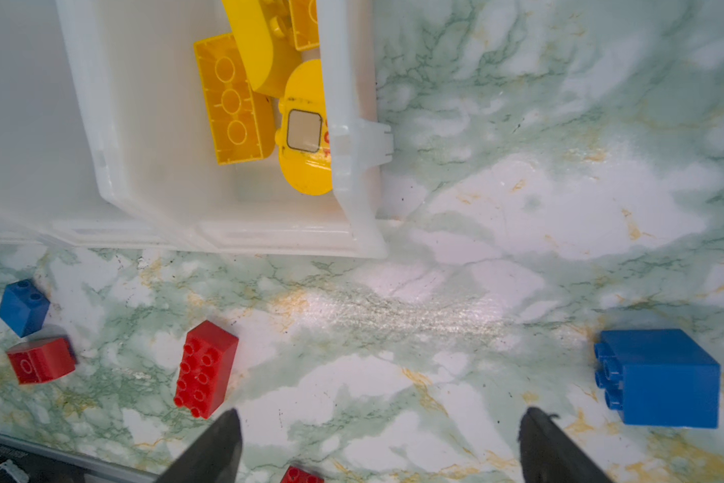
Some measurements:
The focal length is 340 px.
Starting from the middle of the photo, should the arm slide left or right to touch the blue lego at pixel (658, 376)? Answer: Right
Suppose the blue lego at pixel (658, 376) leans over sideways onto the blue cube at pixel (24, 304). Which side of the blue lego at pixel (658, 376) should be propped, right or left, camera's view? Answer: Left
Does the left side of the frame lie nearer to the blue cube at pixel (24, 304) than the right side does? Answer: Yes
